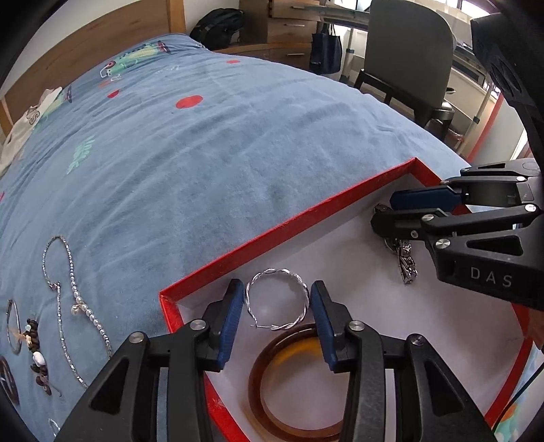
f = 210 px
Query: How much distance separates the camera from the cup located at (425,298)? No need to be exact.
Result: Not in the image
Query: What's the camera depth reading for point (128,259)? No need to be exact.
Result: 12 cm
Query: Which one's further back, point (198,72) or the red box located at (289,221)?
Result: Point (198,72)
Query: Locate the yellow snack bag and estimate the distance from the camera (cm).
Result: Not in view
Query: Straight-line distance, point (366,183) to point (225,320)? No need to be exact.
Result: 11 cm
